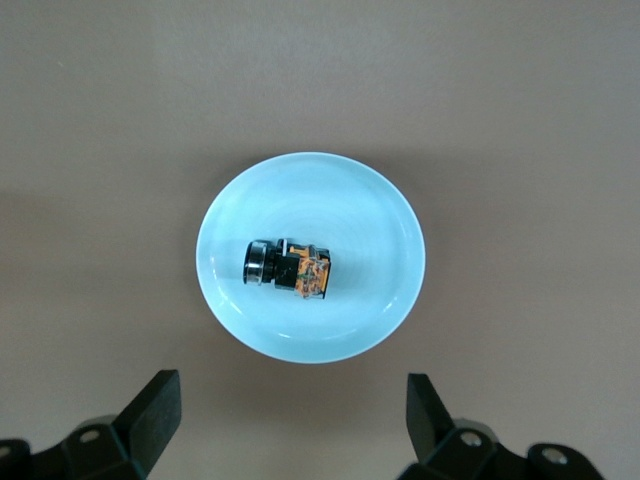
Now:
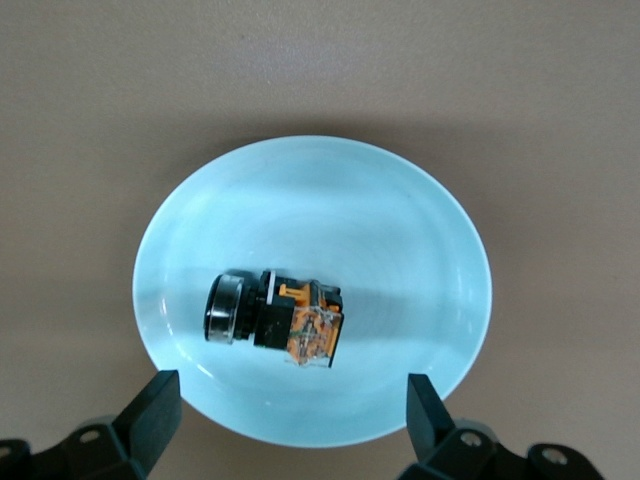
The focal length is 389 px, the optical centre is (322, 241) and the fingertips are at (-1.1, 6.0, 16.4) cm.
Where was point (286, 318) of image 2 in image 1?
[294, 265]
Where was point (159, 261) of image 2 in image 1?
[211, 236]
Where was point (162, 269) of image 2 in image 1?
[213, 241]
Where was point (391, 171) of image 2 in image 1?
[361, 175]
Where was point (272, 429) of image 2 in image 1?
[286, 350]
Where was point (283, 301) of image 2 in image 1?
[292, 255]
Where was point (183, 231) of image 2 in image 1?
[226, 215]
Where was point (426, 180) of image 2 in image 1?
[383, 182]
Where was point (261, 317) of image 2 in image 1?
[279, 265]
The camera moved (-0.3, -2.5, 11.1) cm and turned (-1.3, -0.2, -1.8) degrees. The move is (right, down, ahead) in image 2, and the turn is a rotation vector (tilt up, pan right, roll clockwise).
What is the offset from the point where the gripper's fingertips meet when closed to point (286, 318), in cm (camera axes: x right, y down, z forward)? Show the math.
Same point in image 1: (294, 265)
Lens distortion: small
Corrected for the turn = (294, 265) rotated by (1.3, 0.2, 1.8) degrees = (295, 255)
Shift in y = 255 - 318 = -63 px
Pixels from centre = 255 - 241 = 14 px
Depth = (focal length * move down - pixels from centre * move ahead) / shift = (389 * (-2.5) - 14 * 11.1) / (-63) = (-972.5 - 155.4) / (-63) = -1127.9 / (-63) = 17.9 cm
Right of the camera = (x - centre x) * depth / focal length = (286 - 322) * 17.9 / 389 = -1.7 cm
Down from the camera = (y - centre y) * depth / focal length = (318 - 241) * 17.9 / 389 = 3.5 cm
Offset = (right, down, depth) - fingertips = (-1.7, 3.5, 17.9) - (-1.1, 6.0, 16.4) = (-0.6, -2.5, 1.5) cm
Between the fingers? no
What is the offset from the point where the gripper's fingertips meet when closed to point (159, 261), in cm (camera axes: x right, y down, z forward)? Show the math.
Same point in image 1: (211, 236)
Lens distortion: small
Corrected for the turn = (211, 236) rotated by (1.3, 0.2, 1.8) degrees = (213, 224)
Shift in x = 213 - 159 = 54 px
Pixels from centre = 213 - 322 = -109 px
Depth = (focal length * move right - pixels from centre * move ahead) / shift = (389 * (-0.3) - (-109) * 11.1) / 54 = (-116.7 - (-1209.9)) / 54 = 1093.2 / 54 = 20.2 cm
Right of the camera = (x - centre x) * depth / focal length = (159 - 322) * 20.2 / 389 = -8.5 cm
Down from the camera = (y - centre y) * depth / focal length = (261 - 241) * 20.2 / 389 = 1.0 cm
Offset = (right, down, depth) - fingertips = (-8.5, 1.0, 20.2) - (-1.1, 6.0, 16.4) = (-7.4, -5.0, 3.8) cm
Between the fingers? no
